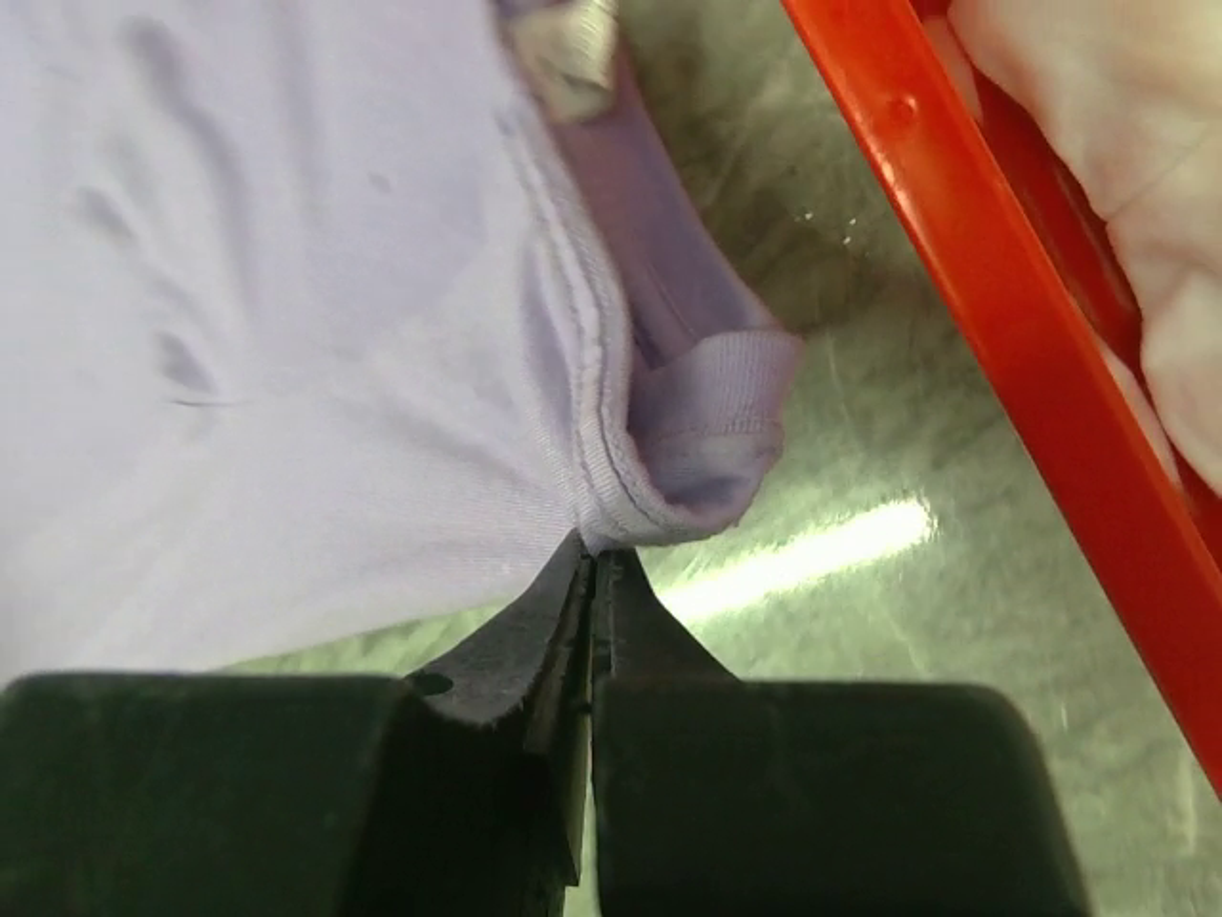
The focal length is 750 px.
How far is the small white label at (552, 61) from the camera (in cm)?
20.2
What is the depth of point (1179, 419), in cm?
13.6
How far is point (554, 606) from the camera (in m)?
0.10
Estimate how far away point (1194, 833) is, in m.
0.18
